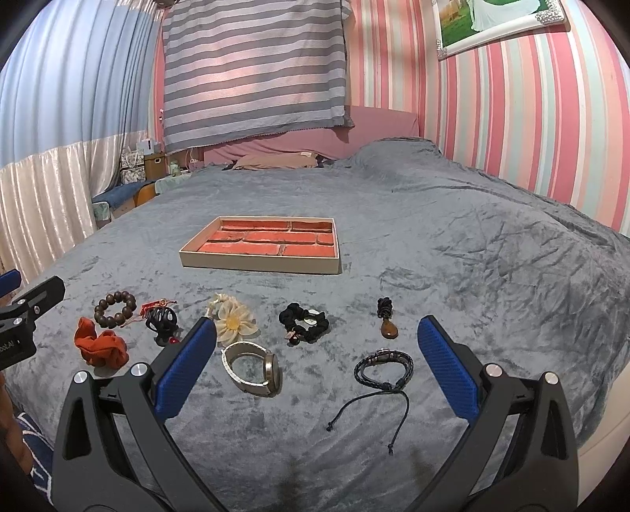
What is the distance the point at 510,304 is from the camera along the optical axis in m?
0.33

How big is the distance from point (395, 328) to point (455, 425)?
0.18 m

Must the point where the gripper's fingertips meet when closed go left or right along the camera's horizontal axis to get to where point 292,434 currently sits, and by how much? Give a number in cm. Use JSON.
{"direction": "left", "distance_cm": 2.3}

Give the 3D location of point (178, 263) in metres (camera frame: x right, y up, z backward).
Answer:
(-0.304, -0.028, -0.486)

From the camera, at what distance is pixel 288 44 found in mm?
1541

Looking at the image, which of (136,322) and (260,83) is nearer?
(136,322)

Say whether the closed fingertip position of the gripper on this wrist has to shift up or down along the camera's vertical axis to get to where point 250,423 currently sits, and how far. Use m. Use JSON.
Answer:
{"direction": "down", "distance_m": 0.139}

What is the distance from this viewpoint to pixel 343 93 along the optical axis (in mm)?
1695

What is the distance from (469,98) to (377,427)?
1.82 m

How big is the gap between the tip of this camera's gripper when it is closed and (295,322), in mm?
238

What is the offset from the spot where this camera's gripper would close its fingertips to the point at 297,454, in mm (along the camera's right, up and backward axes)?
(-18, -153, -39)

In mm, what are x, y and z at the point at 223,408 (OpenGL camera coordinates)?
(-98, -169, -209)

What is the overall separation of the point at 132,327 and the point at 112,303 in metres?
0.10

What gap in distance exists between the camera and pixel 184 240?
0.60 metres

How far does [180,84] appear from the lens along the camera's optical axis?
5.371ft

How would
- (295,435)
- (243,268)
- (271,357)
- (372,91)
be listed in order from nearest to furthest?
(295,435) → (271,357) → (243,268) → (372,91)

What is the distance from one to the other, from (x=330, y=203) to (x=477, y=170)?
3.126 feet

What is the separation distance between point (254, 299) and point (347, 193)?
31.11 inches

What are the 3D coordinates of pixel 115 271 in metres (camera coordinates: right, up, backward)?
(-0.481, -0.049, -0.441)

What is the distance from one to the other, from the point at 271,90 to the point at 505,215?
6.588ft

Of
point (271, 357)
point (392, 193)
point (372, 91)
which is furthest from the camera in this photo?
point (372, 91)

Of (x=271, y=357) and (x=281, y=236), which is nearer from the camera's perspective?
(x=271, y=357)

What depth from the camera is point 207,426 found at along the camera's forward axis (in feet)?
0.60

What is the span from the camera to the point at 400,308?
0.38 meters

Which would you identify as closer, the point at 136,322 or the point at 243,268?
the point at 136,322

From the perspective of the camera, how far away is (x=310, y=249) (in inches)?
22.13

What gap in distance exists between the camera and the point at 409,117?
192.3 centimetres
